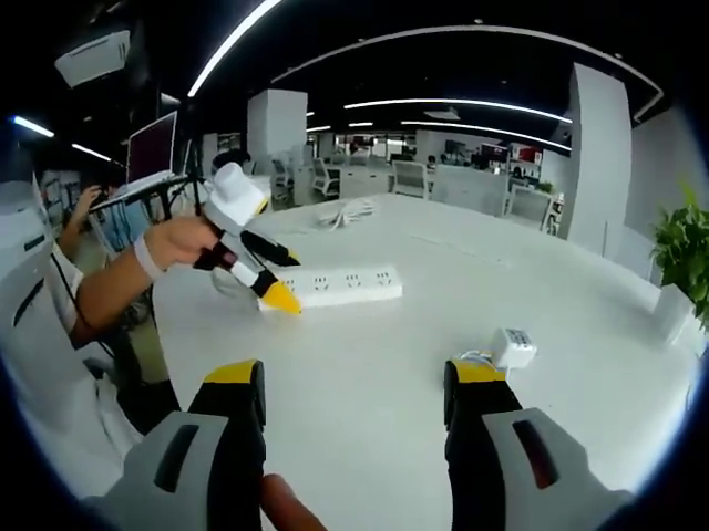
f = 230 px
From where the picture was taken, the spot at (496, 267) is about 442 mm away.
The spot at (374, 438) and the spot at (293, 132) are 4782 mm apart.
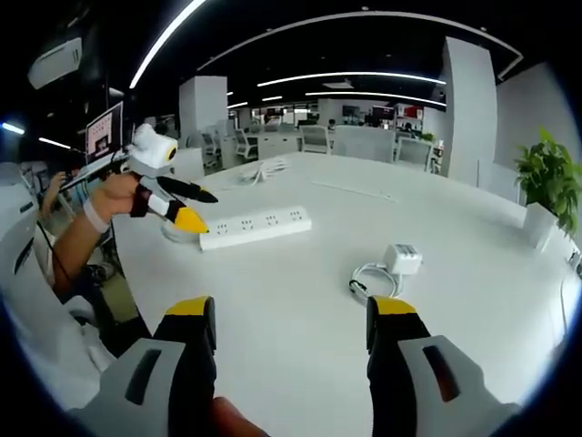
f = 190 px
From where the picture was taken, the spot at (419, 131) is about 3802 mm away.
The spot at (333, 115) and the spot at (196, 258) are 5462 mm apart.
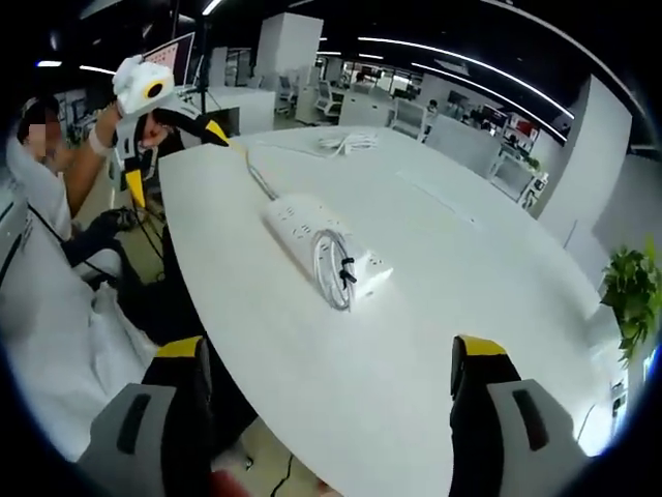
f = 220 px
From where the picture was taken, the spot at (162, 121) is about 209 mm away.
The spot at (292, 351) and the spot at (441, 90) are 5616 mm apart.
